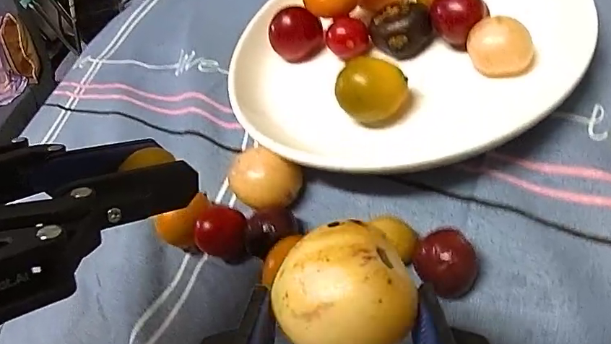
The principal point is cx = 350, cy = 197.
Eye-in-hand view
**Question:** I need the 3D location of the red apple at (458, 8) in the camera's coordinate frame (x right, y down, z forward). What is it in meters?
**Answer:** [0.070, -0.111, 0.257]

